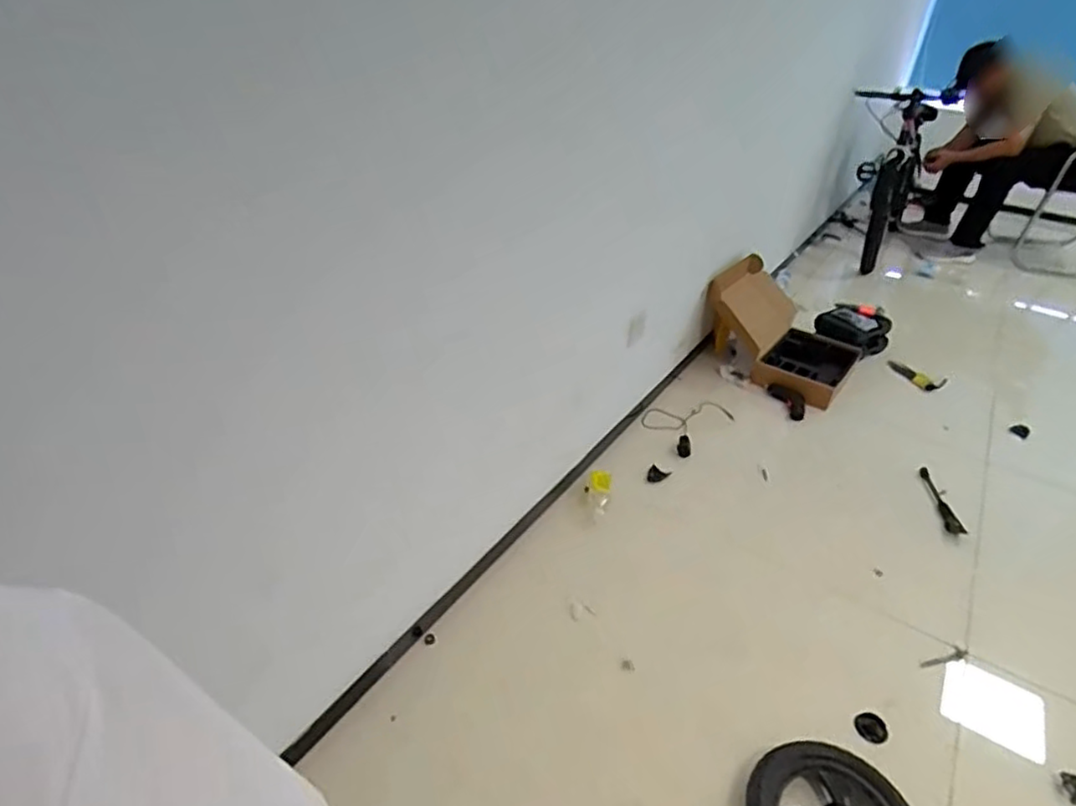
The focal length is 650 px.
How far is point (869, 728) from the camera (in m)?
1.206
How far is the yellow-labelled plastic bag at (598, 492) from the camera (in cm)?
168.4
